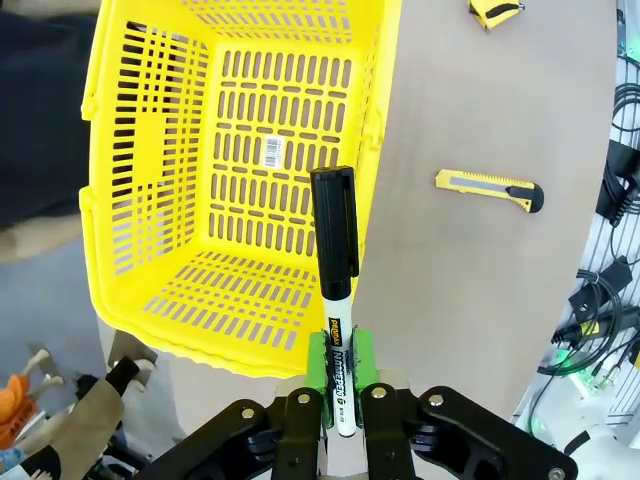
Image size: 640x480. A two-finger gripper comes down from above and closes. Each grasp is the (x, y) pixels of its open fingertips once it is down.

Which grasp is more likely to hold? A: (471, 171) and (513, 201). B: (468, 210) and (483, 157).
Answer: B

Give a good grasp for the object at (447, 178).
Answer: [[490, 212], [503, 161]]

